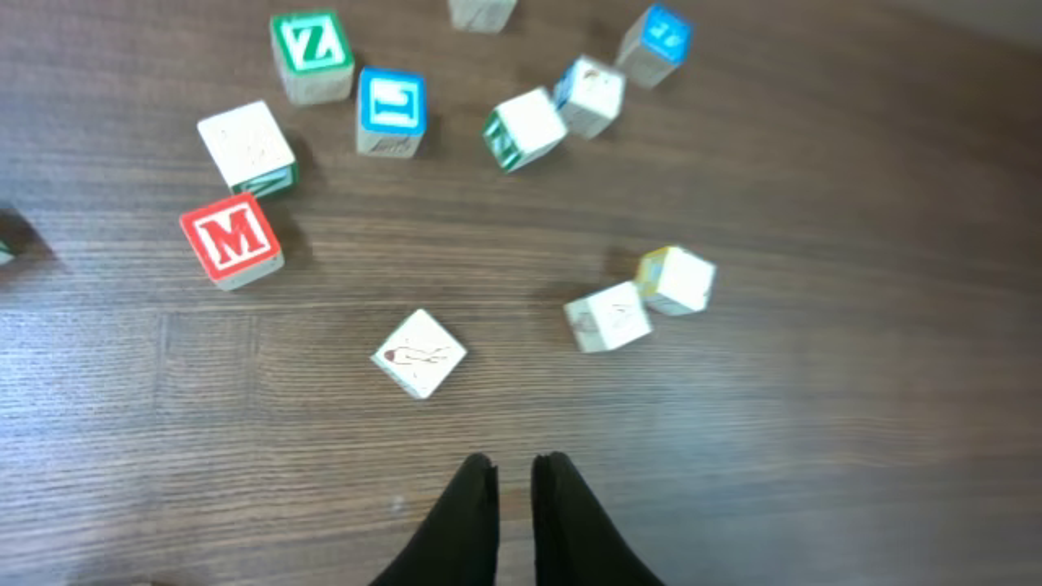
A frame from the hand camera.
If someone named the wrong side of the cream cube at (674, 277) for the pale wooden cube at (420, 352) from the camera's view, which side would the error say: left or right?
Right
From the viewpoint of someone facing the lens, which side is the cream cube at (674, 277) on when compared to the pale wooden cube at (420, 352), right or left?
Left
